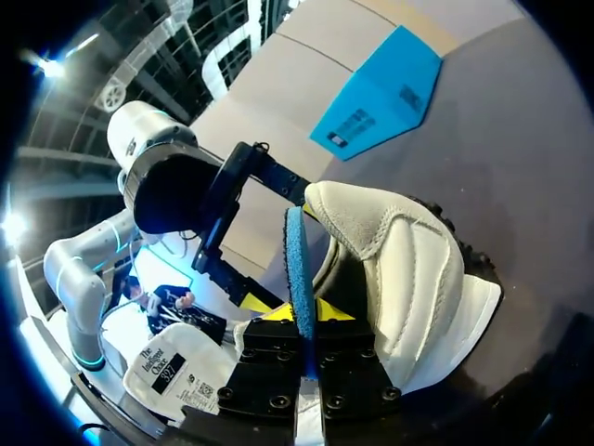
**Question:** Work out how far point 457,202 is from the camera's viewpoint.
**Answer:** 0.142 meters

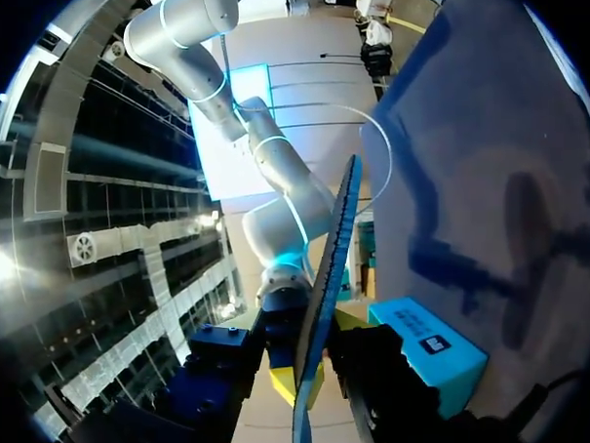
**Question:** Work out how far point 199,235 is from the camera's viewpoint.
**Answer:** 5.616 meters

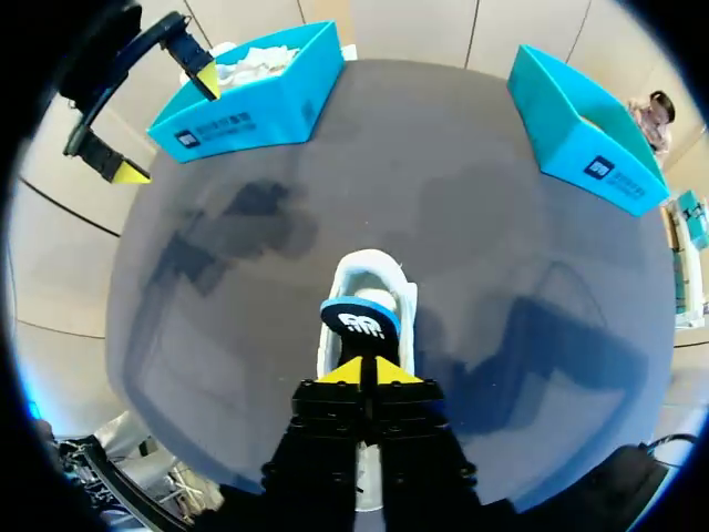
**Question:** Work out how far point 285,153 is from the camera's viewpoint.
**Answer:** 0.340 meters

